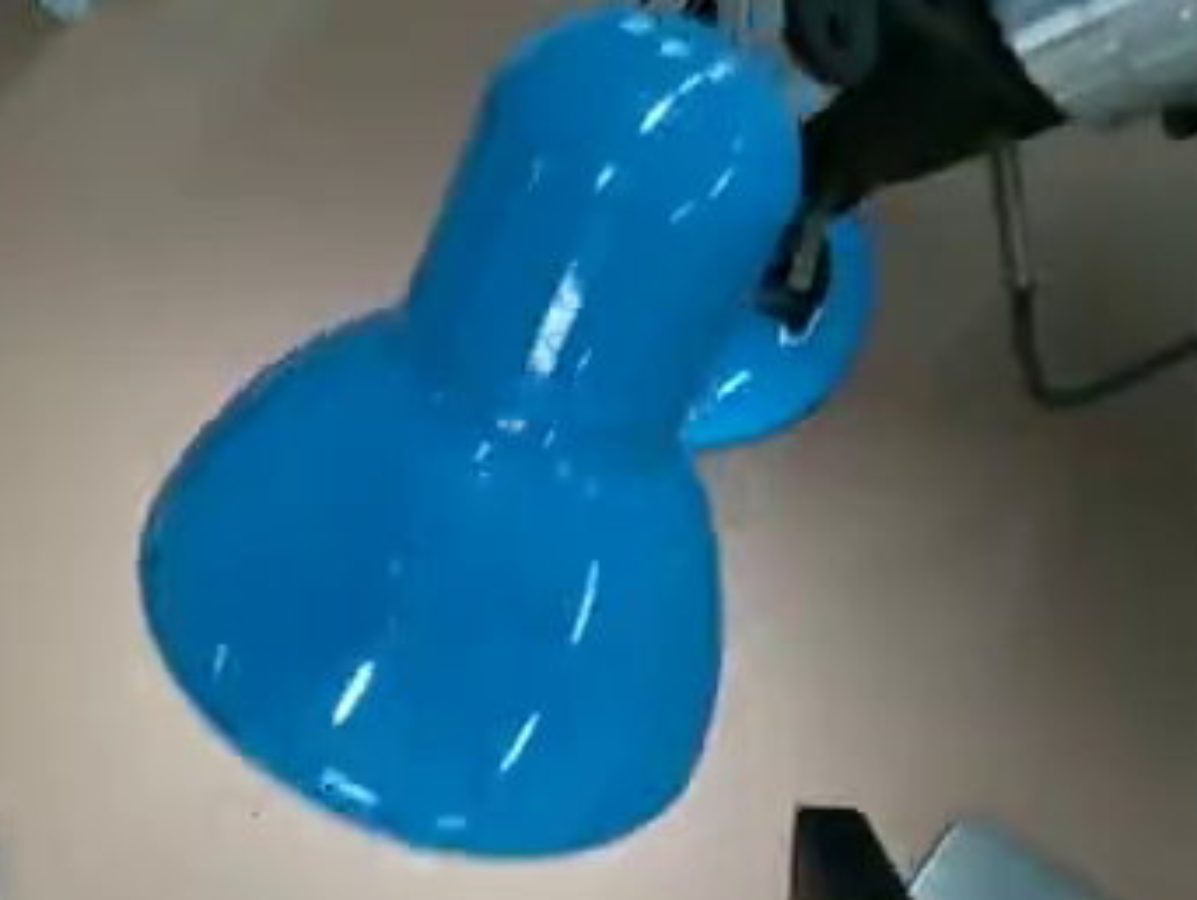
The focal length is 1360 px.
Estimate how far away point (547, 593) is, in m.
0.229
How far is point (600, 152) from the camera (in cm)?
22.1
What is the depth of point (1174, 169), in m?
0.544
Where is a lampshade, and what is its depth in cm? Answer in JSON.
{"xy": [484, 576], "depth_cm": 22.7}
